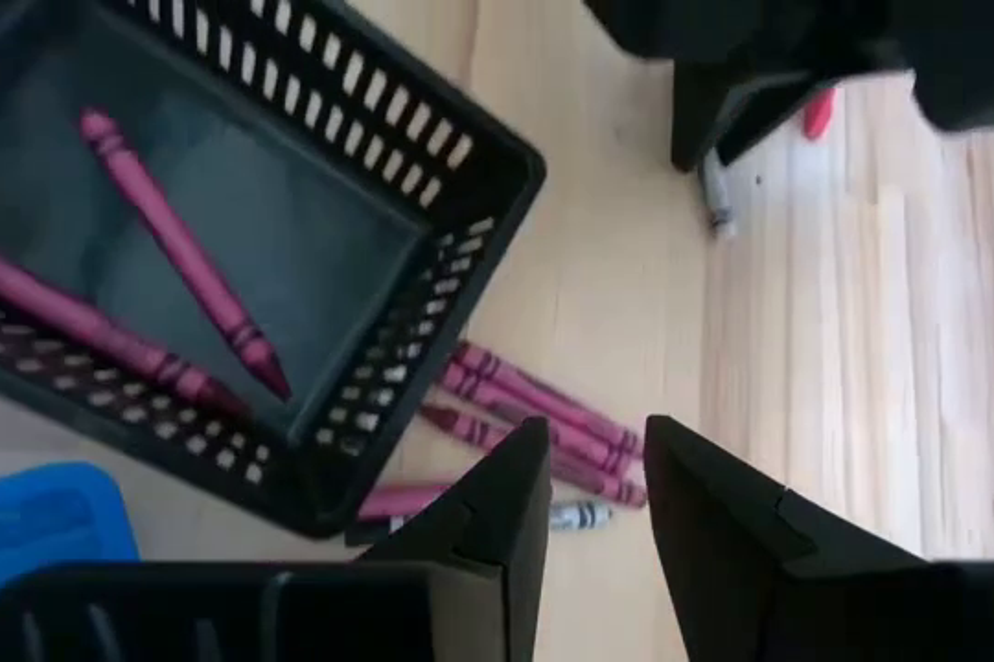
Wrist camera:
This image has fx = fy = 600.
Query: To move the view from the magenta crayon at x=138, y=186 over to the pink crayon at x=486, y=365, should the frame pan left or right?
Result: right
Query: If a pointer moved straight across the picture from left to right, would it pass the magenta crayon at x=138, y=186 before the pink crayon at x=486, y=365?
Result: yes
